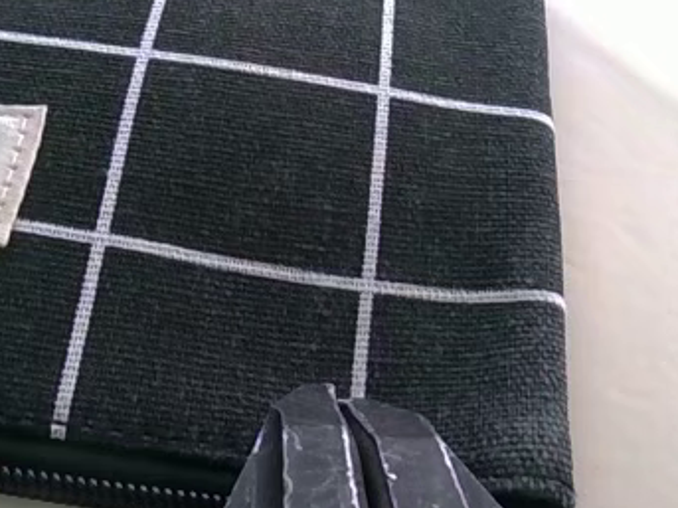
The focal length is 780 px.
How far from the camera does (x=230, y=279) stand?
11.3 centimetres

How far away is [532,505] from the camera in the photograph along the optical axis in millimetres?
98

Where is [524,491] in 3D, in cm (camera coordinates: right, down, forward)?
(2.3, 3.0, 9.7)

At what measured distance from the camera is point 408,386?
0.342 ft

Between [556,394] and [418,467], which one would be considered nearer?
[418,467]

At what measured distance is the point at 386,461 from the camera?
7.2 centimetres

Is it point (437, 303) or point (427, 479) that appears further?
point (437, 303)

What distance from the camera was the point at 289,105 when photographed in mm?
134

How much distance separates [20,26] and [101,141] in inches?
1.30

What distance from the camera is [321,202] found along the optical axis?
0.124 m

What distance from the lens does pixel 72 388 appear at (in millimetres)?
100

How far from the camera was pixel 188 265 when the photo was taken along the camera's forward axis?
11.3 cm

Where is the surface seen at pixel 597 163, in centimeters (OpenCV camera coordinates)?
(5.0, -1.7, 15.8)

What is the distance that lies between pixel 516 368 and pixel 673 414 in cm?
3.1

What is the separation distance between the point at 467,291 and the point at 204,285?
39 mm

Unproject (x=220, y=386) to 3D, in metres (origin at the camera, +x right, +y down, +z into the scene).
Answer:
(-0.016, 0.018, 0.102)

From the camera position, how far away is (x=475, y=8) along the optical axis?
0.478 feet

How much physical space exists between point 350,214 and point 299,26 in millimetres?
43

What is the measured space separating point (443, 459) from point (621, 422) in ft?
0.194

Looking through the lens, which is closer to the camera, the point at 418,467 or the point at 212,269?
the point at 418,467

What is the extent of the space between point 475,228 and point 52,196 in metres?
0.066
